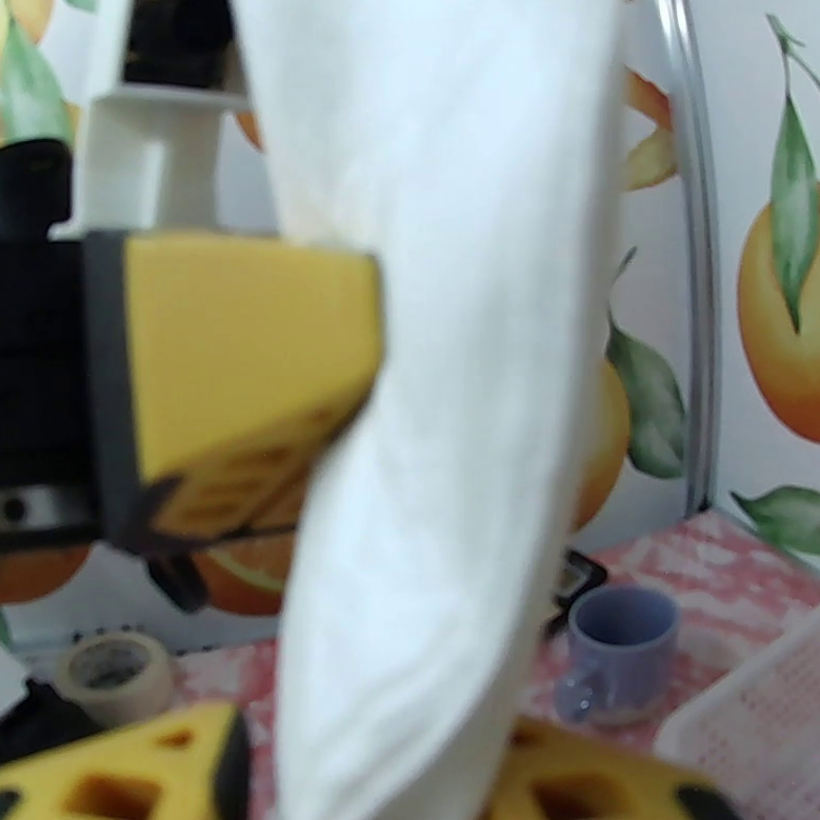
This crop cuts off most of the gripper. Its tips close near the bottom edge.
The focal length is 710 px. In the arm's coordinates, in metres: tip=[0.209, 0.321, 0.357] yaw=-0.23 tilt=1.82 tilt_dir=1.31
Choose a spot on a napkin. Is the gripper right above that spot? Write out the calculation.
Napkin: pixel (430, 39)
Spot straight below the gripper: (365, 744)
Offset right in the picture ≈ 0.015 m
Offset up in the picture ≈ -0.007 m (measured in the arm's xy plane; from this camera angle, the point appears above the landing spot)
Picture right, in the arm's axes = (cos(yaw), sin(yaw)) = (cos(-0.23), sin(-0.23)) = (0.974, -0.228)
Picture up, in the arm's axes = (-sin(yaw), cos(yaw)) = (0.228, 0.974)
Move = offset right · picture right + offset up · picture up = 0.015 · (0.974, -0.228) + (-0.007) · (0.228, 0.974) = (0.013, -0.010) m
New position = tip + move = (0.209, 0.321) + (0.013, -0.010) = (0.222, 0.311) m
Length of the move = √(0.013² + (-0.010)²) = 0.016 m
Lined up (within 0.02 m)? 0.016 < 0.02, so yes
